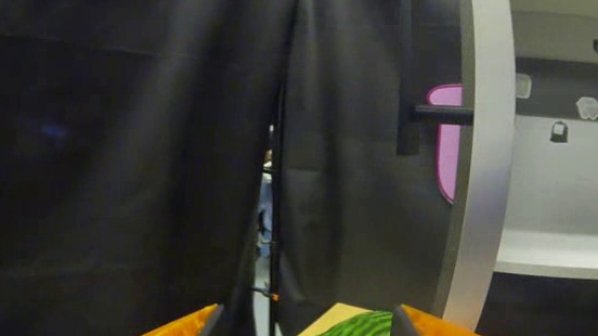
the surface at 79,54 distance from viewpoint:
40 centimeters
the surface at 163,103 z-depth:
53 centimeters
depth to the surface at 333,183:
77 centimeters
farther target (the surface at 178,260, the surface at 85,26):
The surface at 178,260
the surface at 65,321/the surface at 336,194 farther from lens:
The surface at 336,194
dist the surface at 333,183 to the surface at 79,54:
59 centimeters
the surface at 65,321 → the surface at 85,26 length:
51 centimeters
